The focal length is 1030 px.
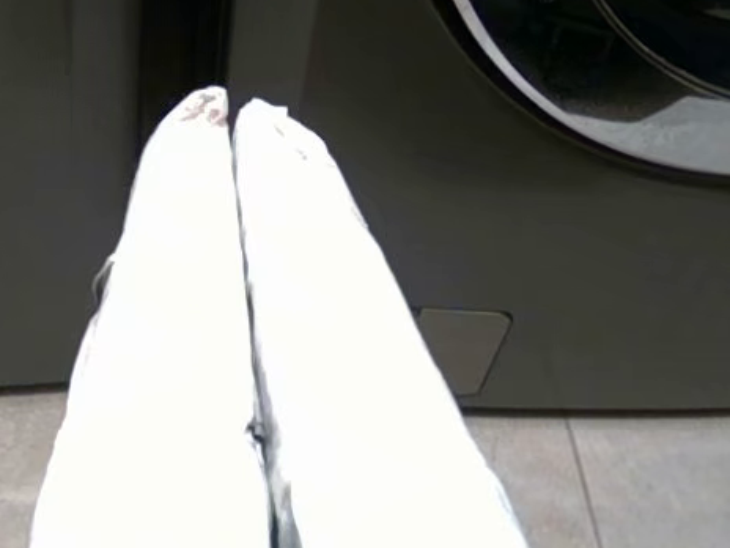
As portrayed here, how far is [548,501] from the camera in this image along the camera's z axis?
882 millimetres

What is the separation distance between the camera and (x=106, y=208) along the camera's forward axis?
68.5 centimetres

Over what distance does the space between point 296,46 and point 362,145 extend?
0.283 feet

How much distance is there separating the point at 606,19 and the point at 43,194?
354mm

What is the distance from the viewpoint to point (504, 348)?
834mm

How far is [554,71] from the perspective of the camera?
0.610 metres

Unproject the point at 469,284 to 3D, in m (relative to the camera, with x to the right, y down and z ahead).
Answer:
(0.070, 0.006, 0.768)

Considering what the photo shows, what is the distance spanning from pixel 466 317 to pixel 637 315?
12.4cm

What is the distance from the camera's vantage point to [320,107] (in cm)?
62.3

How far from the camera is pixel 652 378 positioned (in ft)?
2.923

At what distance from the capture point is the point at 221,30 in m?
0.603

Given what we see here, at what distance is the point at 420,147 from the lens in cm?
65.4

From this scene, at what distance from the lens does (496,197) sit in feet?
2.288

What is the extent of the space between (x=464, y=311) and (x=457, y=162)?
15.5cm

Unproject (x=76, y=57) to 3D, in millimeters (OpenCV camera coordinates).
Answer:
(-167, -127, 582)

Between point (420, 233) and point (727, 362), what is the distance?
1.007 ft

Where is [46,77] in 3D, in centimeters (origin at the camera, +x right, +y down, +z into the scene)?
(-18.7, -11.6, 58.9)
